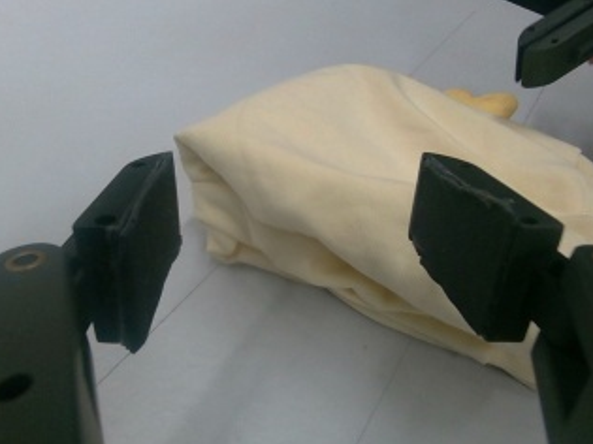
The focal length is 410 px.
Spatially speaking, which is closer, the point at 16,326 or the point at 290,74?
the point at 16,326

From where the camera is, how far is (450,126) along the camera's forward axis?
0.203 metres

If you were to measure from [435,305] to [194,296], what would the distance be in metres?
0.102

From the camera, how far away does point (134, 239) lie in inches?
3.12

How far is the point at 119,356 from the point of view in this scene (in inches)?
6.34

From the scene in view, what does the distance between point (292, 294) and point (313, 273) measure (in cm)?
2.9

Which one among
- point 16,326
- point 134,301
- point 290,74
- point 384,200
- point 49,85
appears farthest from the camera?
point 290,74

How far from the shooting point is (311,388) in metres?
0.171

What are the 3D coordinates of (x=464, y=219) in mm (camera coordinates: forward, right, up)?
(93, 37, 1)

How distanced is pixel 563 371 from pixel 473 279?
23mm

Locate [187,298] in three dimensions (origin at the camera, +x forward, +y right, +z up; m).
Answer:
(0.183, -0.050, -0.035)

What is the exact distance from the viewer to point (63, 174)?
207 millimetres

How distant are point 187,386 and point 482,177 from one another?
13.2 cm

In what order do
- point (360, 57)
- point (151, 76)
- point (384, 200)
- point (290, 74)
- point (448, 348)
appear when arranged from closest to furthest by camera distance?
point (384, 200) → point (448, 348) → point (151, 76) → point (290, 74) → point (360, 57)

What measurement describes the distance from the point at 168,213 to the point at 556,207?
0.155m

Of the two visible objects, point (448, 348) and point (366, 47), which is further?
point (366, 47)

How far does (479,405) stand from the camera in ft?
0.603

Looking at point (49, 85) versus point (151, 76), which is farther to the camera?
point (151, 76)

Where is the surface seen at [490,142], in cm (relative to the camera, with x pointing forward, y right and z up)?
(19.7, 9.0, 3.7)

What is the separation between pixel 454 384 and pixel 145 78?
0.255 m

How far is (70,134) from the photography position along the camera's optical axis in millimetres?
225

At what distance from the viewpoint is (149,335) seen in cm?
16.9

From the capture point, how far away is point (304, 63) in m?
0.316
